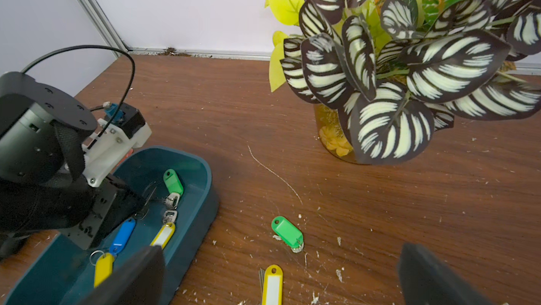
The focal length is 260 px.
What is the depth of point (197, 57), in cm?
75.4
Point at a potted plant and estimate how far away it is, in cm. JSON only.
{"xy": [398, 59], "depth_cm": 19.7}
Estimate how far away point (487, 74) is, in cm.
15.6
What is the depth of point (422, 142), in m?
0.176
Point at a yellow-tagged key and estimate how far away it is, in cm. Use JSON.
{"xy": [273, 273], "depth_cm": 31.6}
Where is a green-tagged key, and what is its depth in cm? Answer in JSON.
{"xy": [286, 230], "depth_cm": 34.5}
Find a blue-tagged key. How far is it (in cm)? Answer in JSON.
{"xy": [115, 248], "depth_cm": 36.8}
